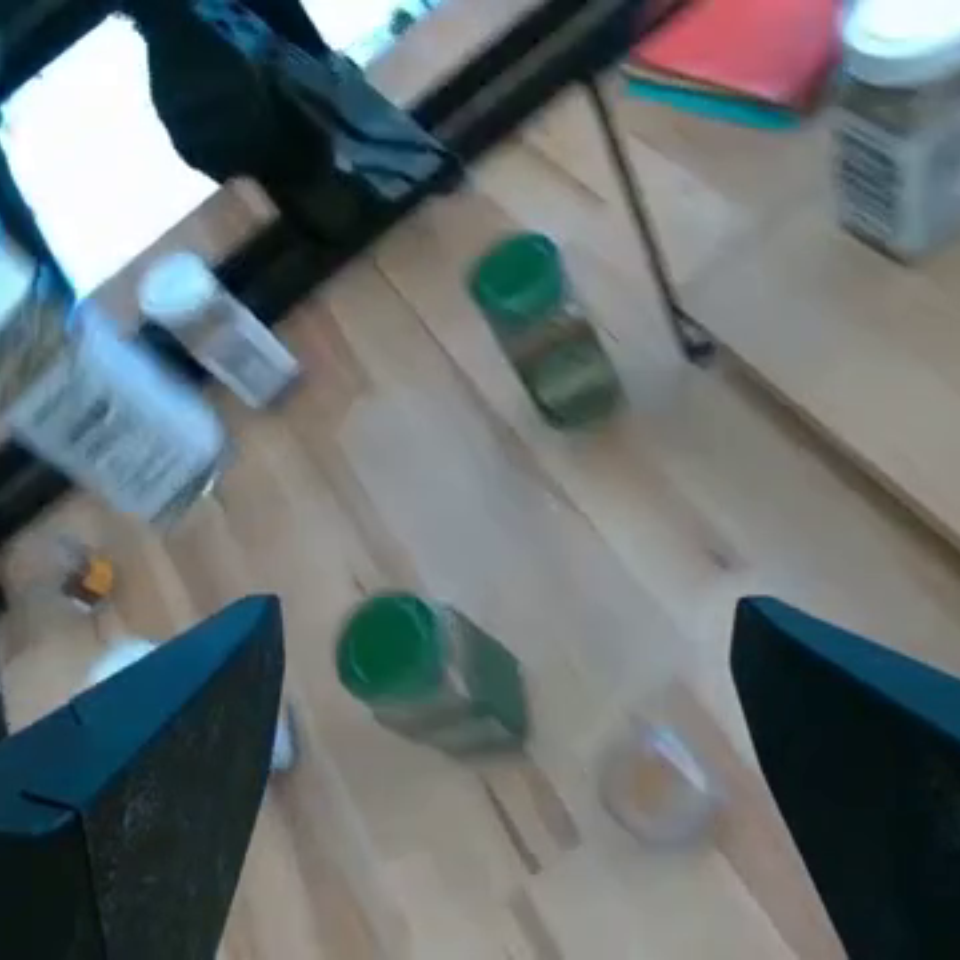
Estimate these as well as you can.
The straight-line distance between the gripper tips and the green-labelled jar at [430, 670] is 0.214 meters.
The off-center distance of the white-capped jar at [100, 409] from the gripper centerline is 0.120 meters to the left.
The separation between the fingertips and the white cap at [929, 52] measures 0.290 meters.
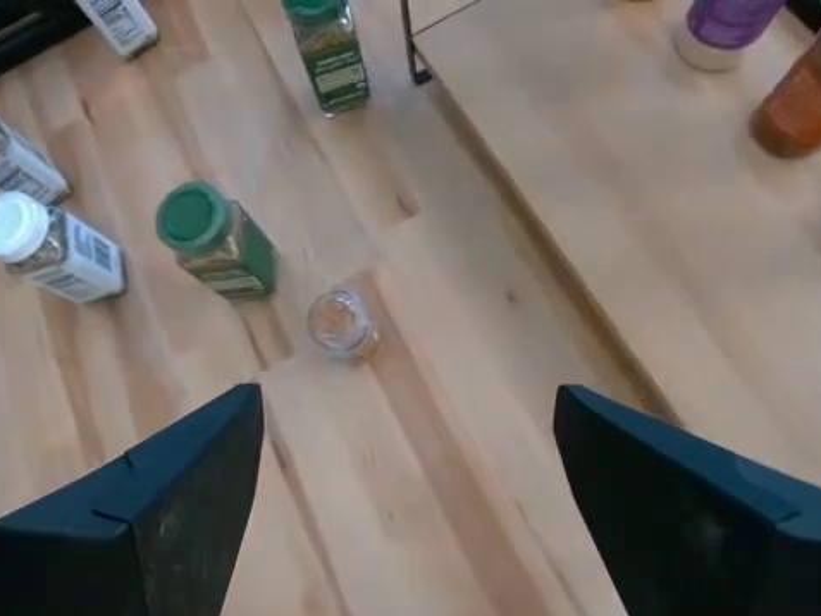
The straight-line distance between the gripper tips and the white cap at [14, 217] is 0.348 meters.
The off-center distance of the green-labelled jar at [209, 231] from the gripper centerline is 0.098 meters to the left.
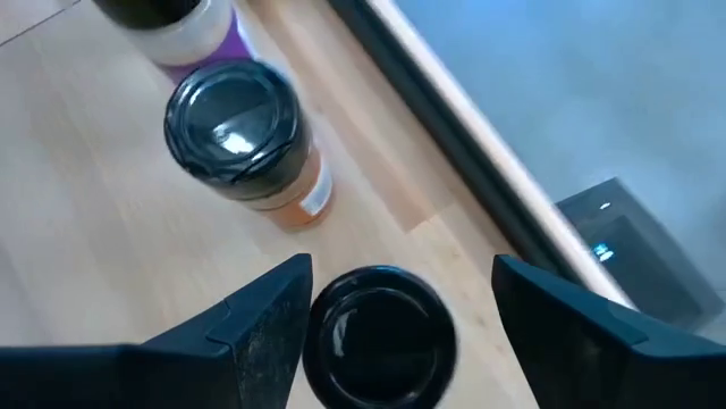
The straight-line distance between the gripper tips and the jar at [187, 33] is 0.125 meters.
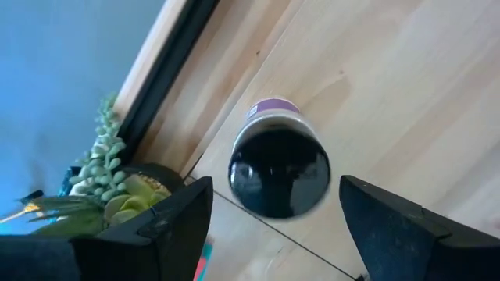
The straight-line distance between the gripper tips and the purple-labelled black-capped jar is 0.012 meters.
